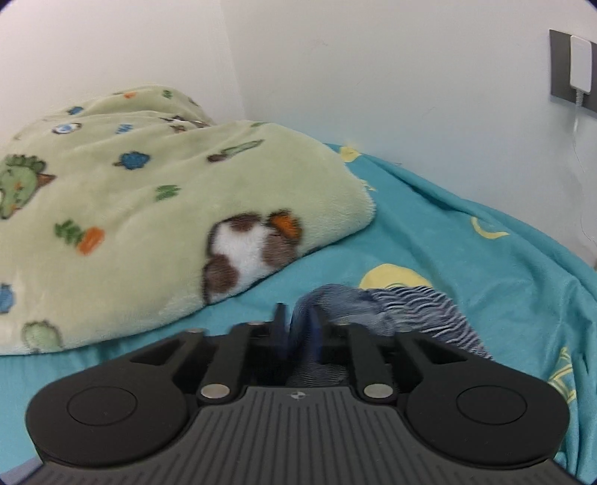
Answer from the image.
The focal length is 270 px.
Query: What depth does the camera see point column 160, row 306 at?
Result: It's about 8.9 in away.
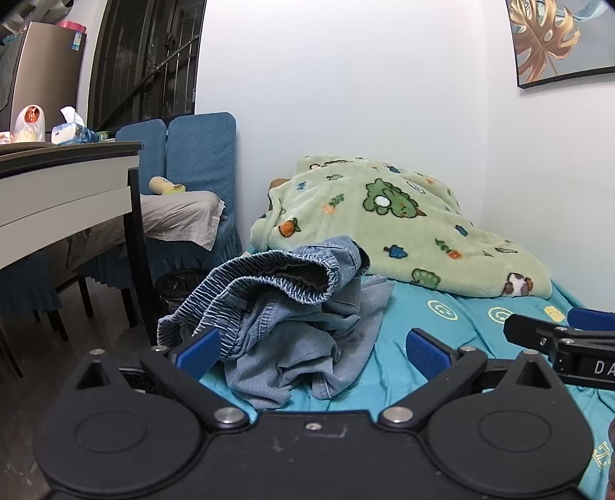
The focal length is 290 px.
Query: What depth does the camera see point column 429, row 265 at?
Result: It's about 26.8 in away.
